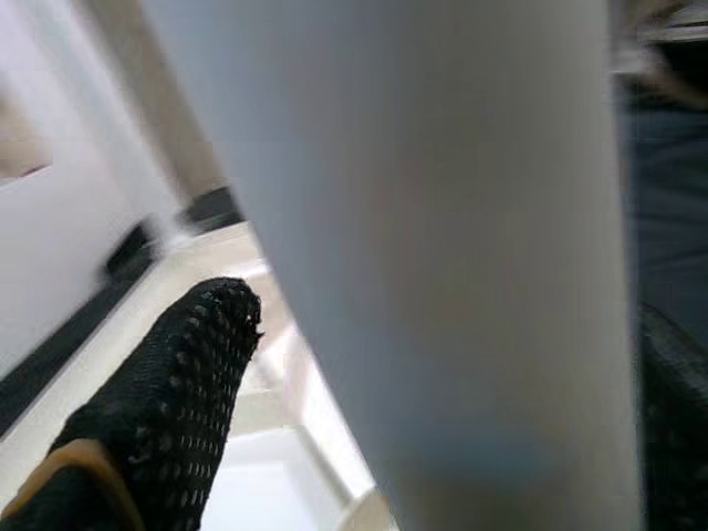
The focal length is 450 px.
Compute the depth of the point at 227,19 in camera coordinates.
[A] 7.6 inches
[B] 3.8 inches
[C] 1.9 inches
[C] 1.9 inches

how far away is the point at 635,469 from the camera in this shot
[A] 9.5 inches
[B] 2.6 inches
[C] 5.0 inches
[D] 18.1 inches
[B] 2.6 inches

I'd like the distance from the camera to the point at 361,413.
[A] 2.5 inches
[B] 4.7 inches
[A] 2.5 inches

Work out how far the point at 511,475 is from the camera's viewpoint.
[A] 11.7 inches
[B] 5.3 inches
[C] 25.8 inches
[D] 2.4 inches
[D] 2.4 inches

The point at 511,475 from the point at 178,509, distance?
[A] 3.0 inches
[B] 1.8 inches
[B] 1.8 inches

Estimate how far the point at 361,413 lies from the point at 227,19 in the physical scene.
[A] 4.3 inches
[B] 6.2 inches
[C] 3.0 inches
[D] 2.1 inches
[D] 2.1 inches

